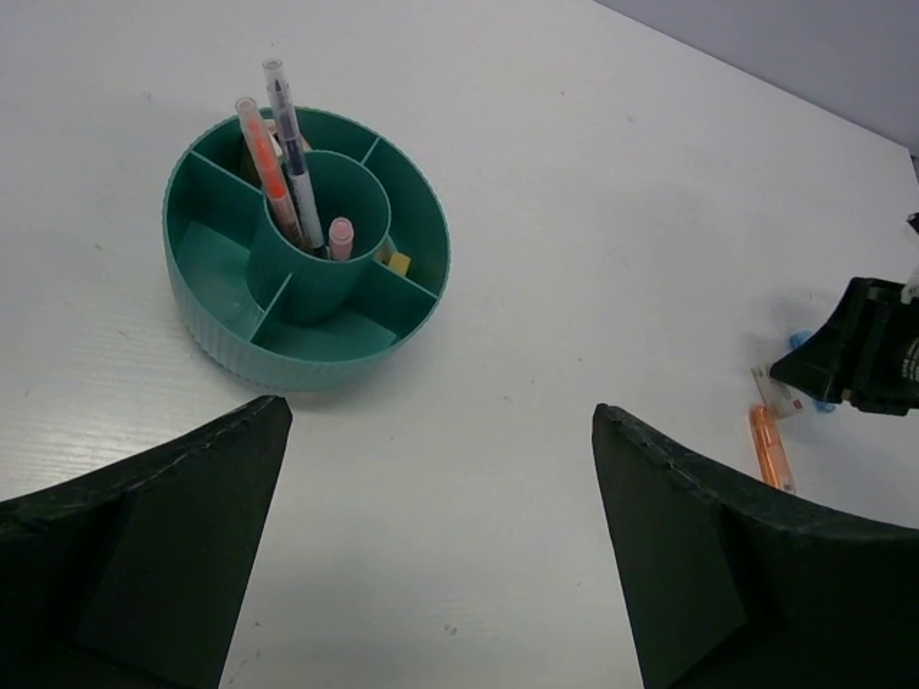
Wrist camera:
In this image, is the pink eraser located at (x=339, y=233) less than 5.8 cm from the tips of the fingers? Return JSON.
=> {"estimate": false}
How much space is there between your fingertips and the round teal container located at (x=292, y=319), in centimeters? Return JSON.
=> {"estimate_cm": 20.5}
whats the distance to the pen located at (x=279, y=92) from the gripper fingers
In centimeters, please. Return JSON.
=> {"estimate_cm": 16.3}
